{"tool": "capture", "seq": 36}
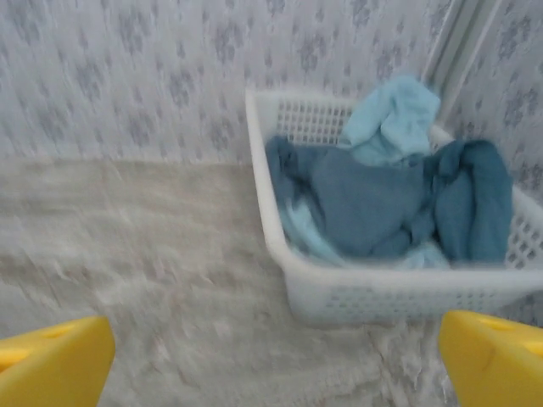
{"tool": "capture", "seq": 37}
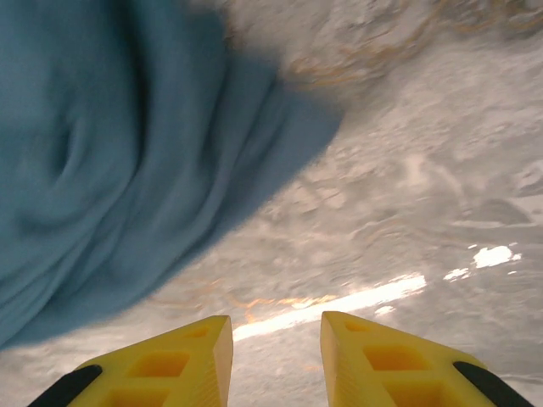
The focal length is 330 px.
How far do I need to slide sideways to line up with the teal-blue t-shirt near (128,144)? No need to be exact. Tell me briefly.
Approximately 82 mm to the left.
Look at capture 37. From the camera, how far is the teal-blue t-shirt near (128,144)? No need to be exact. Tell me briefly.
185 mm from the camera.
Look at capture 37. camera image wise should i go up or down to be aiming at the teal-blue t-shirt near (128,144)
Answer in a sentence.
Shift up.
